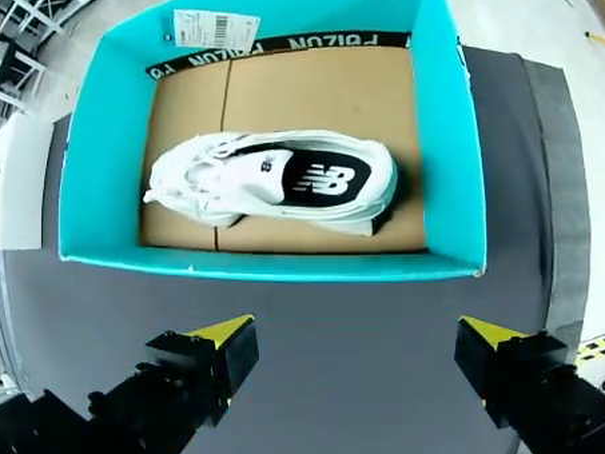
viewer distance to the white-and-black sneaker at pixel 265,176 ... 23 cm
point 394,309–the white-and-black sneaker at pixel 265,176 distance ... 21 cm
depth reading for point 140,314 ... 38 cm
